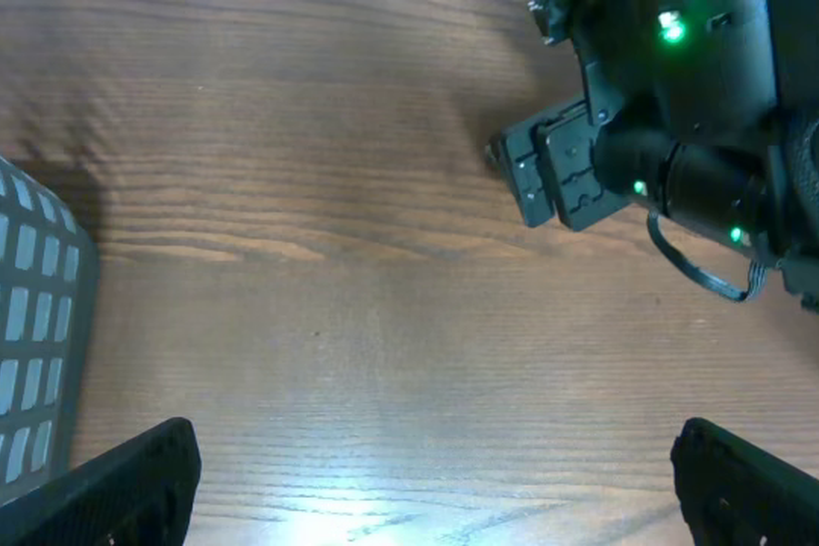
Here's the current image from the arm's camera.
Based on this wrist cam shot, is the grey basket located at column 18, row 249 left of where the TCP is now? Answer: yep
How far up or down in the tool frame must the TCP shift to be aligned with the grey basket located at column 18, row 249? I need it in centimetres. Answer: 2.5 down
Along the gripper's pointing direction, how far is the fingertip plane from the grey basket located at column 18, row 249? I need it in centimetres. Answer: 15.8
